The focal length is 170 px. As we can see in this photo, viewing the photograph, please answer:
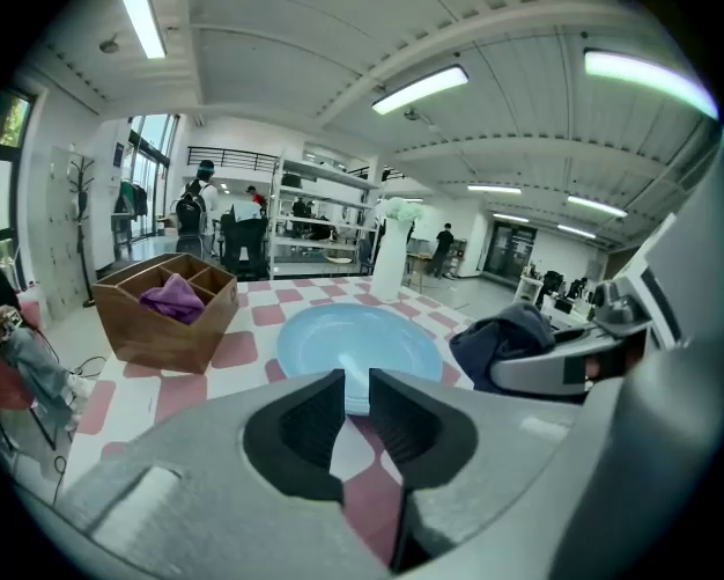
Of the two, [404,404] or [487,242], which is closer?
[404,404]

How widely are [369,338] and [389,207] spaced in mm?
339

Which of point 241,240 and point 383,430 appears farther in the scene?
point 241,240

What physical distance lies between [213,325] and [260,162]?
242.62 inches

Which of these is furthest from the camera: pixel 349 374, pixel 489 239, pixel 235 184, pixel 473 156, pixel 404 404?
pixel 489 239

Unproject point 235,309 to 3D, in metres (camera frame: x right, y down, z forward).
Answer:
(-0.255, 0.041, 0.306)

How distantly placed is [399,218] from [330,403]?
0.442 meters

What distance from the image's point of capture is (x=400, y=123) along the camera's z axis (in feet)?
6.744

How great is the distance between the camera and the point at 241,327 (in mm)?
275

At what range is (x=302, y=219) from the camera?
2.384 meters

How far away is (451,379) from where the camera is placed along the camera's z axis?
0.810 ft

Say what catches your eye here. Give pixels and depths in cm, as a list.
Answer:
- plate (356, 343): 29.6 cm

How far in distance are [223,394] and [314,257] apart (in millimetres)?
3273

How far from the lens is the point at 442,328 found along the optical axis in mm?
407

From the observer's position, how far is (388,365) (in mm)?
260

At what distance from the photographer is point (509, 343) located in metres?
0.112

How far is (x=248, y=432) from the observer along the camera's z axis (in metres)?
0.043

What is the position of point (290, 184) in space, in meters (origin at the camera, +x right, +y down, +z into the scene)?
(-1.025, -1.524, 2.182)
